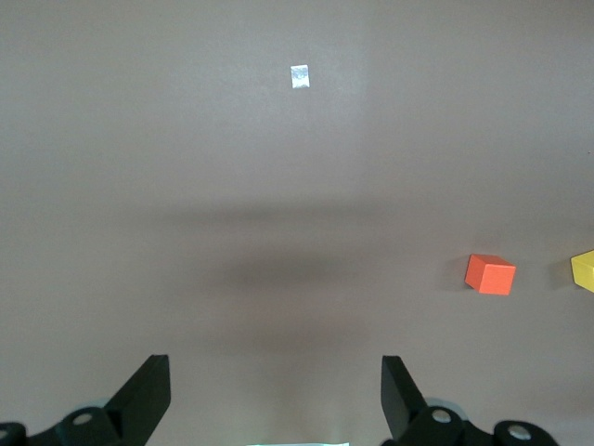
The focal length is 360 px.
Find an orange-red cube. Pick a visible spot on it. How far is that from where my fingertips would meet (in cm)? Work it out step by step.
Where the fingertips would meet: pixel (277, 362), depth ≈ 16.4 cm
Orange-red cube: pixel (489, 273), depth ≈ 55.2 cm
Forward = object depth - fingertip depth = 55.2 - 16.4 = 38.8 cm
Right of the fingertips ≈ 30.3 cm
Down from the fingertips ≈ 1.0 cm
Straight-line distance = √(forward² + right² + down²) = √(38.8² + 30.3² + 1.0²) = 49.2 cm
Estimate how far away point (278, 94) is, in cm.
51.6
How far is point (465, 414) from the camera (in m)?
0.664
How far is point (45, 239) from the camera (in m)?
0.548
